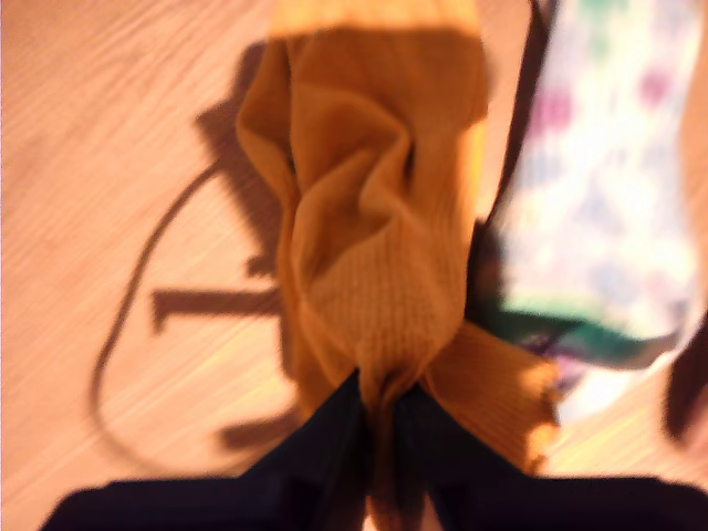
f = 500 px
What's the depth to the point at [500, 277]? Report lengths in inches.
7.1 in.
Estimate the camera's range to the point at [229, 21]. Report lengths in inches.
7.6 in.
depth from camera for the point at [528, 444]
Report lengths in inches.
6.3 in.
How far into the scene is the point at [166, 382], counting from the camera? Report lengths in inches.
8.9 in.
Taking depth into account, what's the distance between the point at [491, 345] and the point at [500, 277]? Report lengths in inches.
1.0 in.
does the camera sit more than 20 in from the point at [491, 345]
No.
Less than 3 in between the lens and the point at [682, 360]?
No.
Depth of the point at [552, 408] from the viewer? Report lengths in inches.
6.9 in.
